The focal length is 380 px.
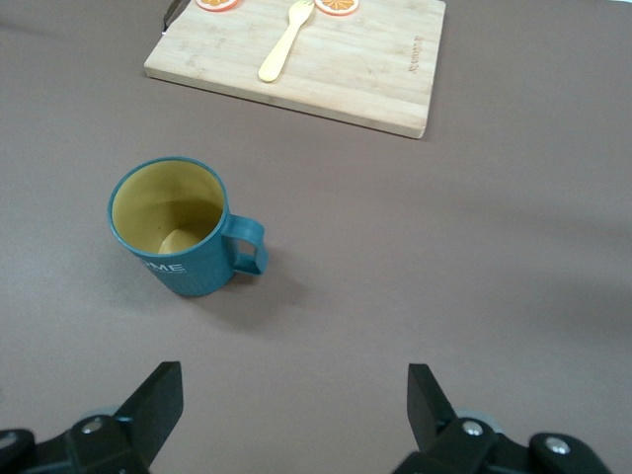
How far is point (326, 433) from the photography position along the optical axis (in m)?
0.297

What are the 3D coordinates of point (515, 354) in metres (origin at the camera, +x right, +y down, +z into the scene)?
(0.172, 0.099, 0.332)

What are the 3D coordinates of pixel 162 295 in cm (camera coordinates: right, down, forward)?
(-13.9, 4.8, 33.8)

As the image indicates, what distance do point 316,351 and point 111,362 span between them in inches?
6.65

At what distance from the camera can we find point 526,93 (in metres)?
0.474

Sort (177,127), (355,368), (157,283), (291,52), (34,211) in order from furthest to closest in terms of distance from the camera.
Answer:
1. (291,52)
2. (177,127)
3. (34,211)
4. (157,283)
5. (355,368)

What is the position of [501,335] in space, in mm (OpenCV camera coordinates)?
(162, 84, 339)

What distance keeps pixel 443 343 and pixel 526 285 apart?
0.104 meters

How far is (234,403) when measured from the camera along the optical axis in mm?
303

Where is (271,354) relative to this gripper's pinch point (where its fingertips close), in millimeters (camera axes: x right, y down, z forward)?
(-30, 32, 157)

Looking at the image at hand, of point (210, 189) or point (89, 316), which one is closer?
point (210, 189)

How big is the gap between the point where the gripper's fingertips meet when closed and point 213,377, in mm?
172

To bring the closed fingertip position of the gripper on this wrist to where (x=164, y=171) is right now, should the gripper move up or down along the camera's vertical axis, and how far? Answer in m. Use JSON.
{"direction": "up", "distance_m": 0.116}

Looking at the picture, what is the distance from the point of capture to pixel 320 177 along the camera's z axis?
15.84 inches

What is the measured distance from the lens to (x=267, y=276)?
1.155 ft

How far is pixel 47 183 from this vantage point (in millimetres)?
381

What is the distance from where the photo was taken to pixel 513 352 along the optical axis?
0.333m

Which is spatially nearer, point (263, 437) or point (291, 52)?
point (263, 437)

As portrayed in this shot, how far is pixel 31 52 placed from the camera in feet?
1.500

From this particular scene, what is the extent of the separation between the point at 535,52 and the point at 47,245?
0.621 meters

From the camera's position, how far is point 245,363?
316 millimetres

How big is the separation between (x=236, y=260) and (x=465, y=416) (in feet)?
0.753

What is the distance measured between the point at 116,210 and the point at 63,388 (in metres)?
0.153

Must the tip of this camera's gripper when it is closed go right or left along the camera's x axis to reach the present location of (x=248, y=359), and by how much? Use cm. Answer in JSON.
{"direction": "left", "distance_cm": 4.9}

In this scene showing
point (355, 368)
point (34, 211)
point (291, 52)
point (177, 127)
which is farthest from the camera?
point (291, 52)

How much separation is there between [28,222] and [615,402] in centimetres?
54.9

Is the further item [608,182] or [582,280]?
[608,182]
